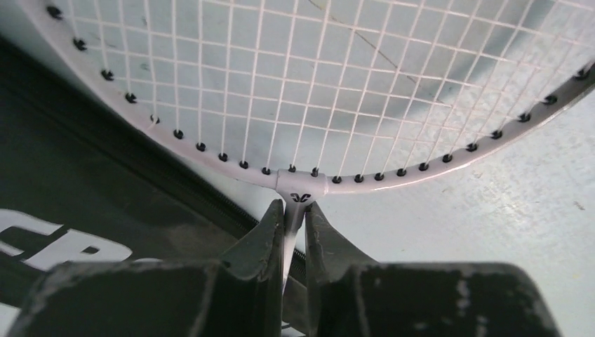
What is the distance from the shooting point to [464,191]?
0.172 meters

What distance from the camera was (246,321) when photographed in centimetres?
4.0

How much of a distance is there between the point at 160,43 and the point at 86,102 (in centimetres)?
5.1

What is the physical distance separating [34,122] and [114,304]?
162 mm

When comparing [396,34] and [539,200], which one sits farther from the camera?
[539,200]

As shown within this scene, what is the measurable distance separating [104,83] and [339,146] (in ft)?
0.349

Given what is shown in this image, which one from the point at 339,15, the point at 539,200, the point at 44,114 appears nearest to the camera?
the point at 339,15

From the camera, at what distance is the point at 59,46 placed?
0.364 feet

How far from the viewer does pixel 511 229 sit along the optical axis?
0.622 ft

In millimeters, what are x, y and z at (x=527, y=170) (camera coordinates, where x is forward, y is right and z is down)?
(162, 124, 0)

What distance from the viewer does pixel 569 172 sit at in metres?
0.162

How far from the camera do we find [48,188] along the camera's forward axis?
0.168m

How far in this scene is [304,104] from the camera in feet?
0.468

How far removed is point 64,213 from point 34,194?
1.8cm

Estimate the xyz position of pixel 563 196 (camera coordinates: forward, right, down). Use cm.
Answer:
(17.2, 15.3, 1.5)

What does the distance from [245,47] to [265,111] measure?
0.030 metres

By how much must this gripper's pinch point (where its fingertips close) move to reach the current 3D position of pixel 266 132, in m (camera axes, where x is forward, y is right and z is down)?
(0.003, -0.015, -0.037)

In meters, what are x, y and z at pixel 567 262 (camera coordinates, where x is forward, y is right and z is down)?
(0.208, 0.186, 0.065)

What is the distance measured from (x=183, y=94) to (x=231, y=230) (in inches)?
3.53

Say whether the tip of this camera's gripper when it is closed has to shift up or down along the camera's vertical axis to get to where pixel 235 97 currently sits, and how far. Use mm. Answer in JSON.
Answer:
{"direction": "up", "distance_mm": 52}

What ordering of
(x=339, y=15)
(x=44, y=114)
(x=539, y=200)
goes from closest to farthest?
(x=339, y=15) → (x=44, y=114) → (x=539, y=200)

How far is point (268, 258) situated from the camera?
0.079m

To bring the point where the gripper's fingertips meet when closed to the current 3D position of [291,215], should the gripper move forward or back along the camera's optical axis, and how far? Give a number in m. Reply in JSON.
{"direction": "back", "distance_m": 0.027}

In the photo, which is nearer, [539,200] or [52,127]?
[52,127]

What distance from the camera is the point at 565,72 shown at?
131 mm

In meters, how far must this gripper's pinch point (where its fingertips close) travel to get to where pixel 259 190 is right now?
0.034

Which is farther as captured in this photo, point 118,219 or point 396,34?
point 118,219
